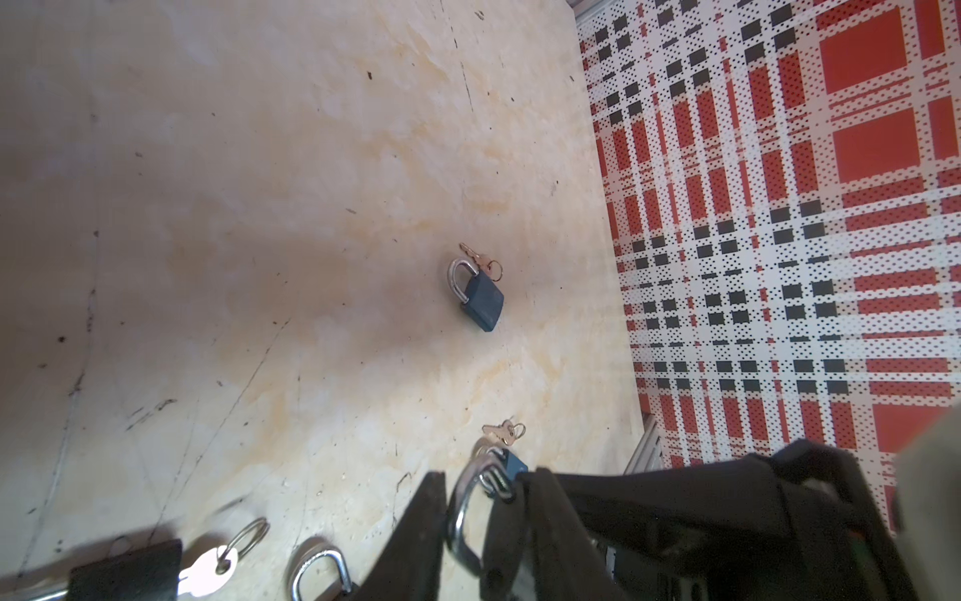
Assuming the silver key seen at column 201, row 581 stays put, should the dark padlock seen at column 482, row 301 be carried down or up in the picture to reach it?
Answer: Down.
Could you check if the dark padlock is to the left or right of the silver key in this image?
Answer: Right.
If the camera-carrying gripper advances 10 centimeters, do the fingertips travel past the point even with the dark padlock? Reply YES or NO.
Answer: NO.
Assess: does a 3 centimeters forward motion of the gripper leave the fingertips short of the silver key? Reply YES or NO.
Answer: NO.
